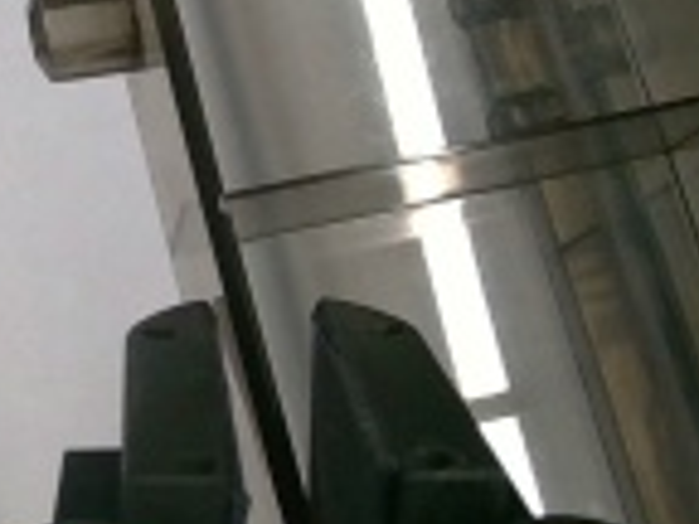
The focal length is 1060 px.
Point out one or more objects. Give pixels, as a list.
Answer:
- lid (410, 99)

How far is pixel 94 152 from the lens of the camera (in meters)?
0.204

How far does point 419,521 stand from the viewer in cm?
7.6

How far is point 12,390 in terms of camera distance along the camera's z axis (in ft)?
0.622

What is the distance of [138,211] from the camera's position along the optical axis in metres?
0.203

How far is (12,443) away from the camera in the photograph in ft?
0.614

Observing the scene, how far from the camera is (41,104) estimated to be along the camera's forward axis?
0.671ft

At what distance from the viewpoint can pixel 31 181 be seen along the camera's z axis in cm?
20.0
